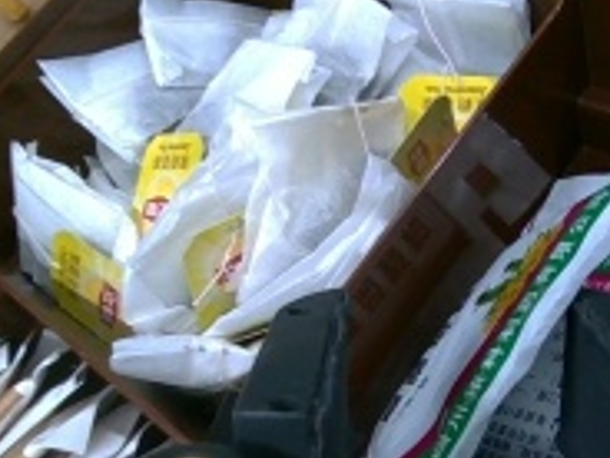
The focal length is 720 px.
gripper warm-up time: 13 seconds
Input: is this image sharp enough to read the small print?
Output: No, it's low-res and blurry, so the small print isn't legible.
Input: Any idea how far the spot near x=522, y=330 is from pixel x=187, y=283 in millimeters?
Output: around 73 mm
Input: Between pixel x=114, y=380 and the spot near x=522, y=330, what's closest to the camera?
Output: the spot near x=522, y=330
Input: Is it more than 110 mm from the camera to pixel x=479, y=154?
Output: yes
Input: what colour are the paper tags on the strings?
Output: The tags are mostly yellow with a bit of red.
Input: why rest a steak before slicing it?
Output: Resting lets the juices settle back into the meat, so less runs out when you cut it.
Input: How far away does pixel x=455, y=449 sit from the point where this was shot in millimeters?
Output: around 120 mm
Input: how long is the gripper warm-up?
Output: 13 seconds
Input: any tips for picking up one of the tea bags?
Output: Pinch one bag gently by an upper edge and lift slowly so the thin paper doesn't tear and its string doesn't snag.
